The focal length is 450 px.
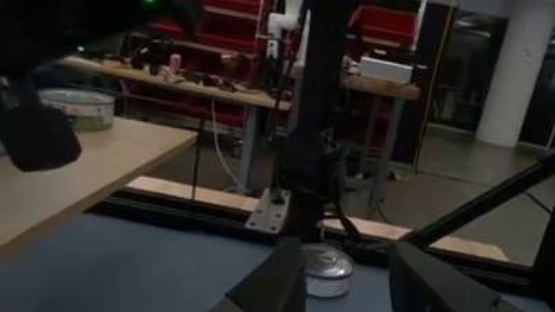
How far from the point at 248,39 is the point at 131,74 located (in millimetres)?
1047

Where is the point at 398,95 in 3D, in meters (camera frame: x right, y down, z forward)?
(0.653, -0.325, 2.419)

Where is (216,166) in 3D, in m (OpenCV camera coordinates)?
(-0.446, 0.083, 3.428)

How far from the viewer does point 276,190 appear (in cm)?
77.0

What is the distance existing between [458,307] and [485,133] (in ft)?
16.408

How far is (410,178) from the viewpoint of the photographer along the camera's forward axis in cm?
385.4

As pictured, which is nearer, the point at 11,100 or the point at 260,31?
the point at 11,100

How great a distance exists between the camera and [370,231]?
719 millimetres

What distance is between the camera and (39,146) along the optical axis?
1.029 ft

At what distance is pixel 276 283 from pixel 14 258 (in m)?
0.543

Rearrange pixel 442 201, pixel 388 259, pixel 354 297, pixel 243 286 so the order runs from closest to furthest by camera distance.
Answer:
pixel 243 286
pixel 354 297
pixel 388 259
pixel 442 201

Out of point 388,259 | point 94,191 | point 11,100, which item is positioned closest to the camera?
point 11,100

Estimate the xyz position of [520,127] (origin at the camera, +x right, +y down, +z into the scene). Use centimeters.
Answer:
(254.1, -30.1, 454.5)

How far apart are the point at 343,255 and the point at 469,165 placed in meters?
3.916

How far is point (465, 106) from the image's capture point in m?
4.610

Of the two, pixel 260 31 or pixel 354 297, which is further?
pixel 260 31

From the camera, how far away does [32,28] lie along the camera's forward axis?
29.3cm

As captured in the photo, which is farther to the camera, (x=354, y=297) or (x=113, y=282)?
(x=354, y=297)

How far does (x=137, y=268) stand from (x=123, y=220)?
134 millimetres

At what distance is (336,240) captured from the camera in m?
0.671

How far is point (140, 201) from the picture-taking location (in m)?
0.694

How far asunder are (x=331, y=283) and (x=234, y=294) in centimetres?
48.0

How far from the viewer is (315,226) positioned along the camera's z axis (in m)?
0.653
